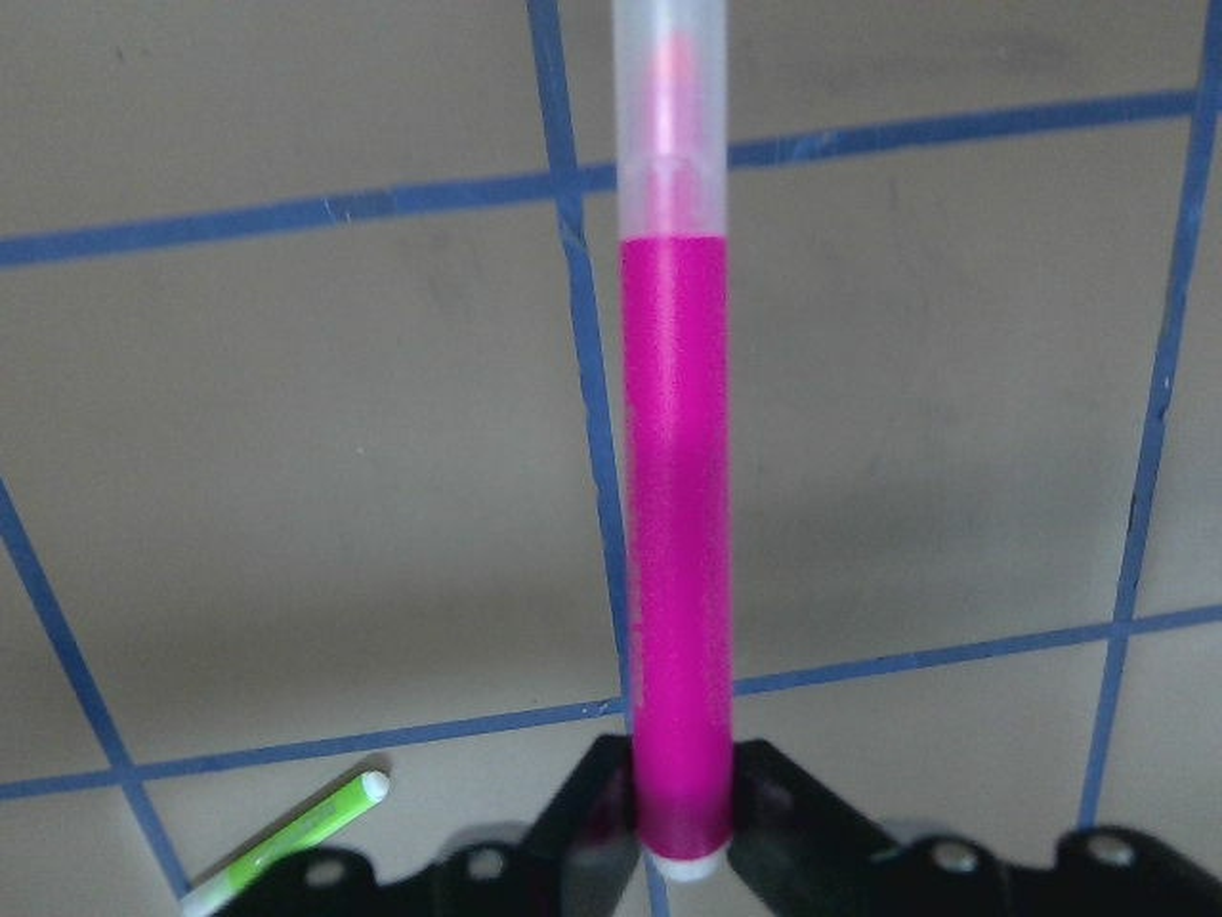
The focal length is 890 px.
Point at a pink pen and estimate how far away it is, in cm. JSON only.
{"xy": [669, 39], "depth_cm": 12.1}
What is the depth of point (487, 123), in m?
0.308
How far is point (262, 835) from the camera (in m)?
0.437
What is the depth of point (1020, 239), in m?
0.341
